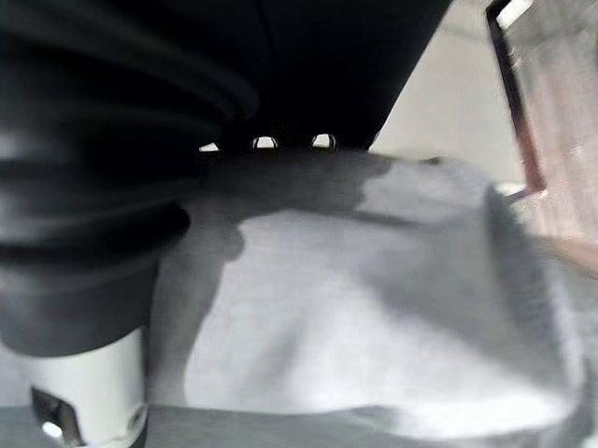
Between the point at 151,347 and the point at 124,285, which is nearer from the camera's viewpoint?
the point at 124,285

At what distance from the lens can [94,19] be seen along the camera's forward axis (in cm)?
4.8

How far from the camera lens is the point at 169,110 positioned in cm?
7.7

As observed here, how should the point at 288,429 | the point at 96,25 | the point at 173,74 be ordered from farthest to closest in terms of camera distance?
the point at 288,429
the point at 173,74
the point at 96,25

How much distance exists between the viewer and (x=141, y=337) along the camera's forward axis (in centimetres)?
9.3

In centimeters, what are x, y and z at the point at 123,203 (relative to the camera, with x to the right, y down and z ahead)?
(-4.0, -0.9, 7.4)

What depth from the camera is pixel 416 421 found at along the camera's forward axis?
0.327 feet

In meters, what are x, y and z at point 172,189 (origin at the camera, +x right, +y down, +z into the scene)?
(-0.032, -0.014, 0.085)

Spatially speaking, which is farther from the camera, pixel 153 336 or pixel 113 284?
pixel 153 336

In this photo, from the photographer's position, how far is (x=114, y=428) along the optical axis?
9.6 centimetres

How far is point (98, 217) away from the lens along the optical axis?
7.2cm

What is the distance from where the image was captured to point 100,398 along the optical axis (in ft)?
0.292

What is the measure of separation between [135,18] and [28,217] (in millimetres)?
48

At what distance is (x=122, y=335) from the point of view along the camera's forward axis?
0.280 ft

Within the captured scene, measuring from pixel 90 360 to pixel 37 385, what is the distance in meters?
0.023

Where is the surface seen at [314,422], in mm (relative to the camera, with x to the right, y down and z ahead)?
(10, 61, 99)

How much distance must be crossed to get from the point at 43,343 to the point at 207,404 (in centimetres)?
7.4

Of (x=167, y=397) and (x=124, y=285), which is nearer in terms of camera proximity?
(x=124, y=285)

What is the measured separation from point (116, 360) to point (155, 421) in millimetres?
49

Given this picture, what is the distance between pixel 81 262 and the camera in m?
0.069

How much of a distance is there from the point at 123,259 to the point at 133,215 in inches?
0.52

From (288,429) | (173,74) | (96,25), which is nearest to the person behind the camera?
(96,25)
